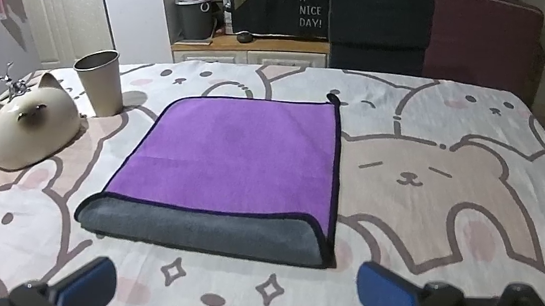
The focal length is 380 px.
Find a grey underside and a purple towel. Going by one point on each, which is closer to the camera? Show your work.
Grey underside: at (281, 240), depth ≈ 37.7 cm
Purple towel: at (244, 174), depth ≈ 48.1 cm
Depths: 37.7 < 48.1
Answer: grey underside
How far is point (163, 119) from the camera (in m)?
0.60
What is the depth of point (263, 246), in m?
0.38
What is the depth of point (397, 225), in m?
0.40
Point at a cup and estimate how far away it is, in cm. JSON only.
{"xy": [99, 70], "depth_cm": 57.1}
